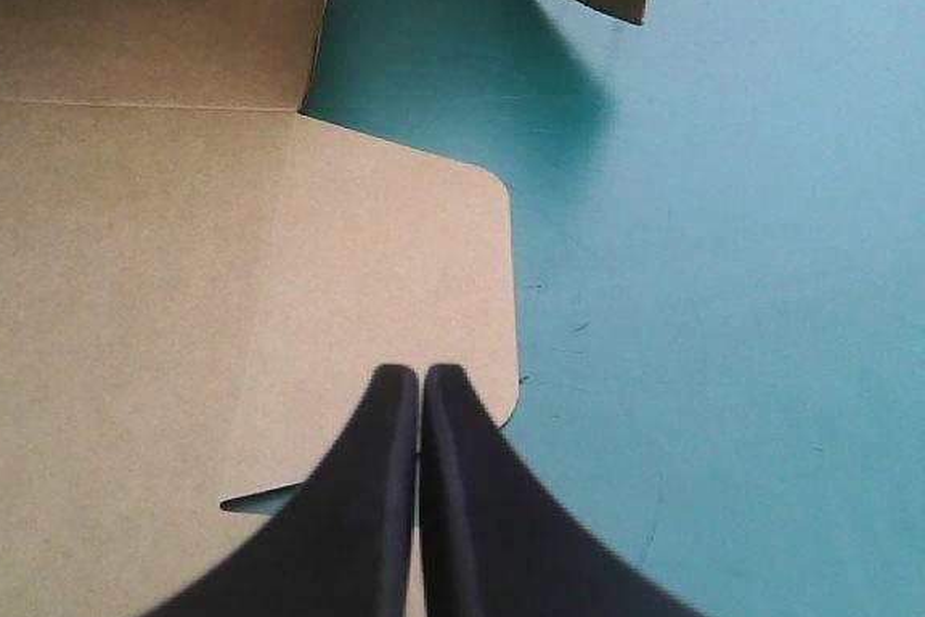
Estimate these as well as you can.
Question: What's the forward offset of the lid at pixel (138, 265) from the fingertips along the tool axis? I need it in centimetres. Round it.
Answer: 18 cm

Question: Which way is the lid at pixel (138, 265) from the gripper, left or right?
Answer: left

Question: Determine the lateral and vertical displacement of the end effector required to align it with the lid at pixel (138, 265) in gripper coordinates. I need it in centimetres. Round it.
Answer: 11 cm left and 6 cm down

